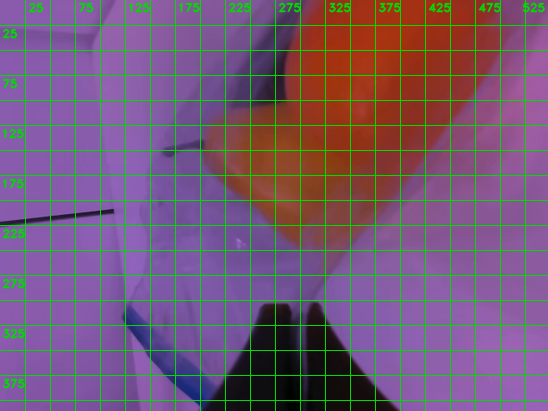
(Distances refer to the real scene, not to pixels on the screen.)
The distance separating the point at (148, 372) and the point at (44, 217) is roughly 25 centimetres.
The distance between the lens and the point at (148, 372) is 67 centimetres.
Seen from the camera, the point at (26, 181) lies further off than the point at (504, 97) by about 49 centimetres.
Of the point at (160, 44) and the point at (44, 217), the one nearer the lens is the point at (160, 44).
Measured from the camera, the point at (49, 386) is 70 centimetres away.
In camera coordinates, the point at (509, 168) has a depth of 20 centimetres.
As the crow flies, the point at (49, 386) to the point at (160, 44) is 49 centimetres.
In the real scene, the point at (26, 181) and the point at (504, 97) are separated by 64 centimetres, point to point.
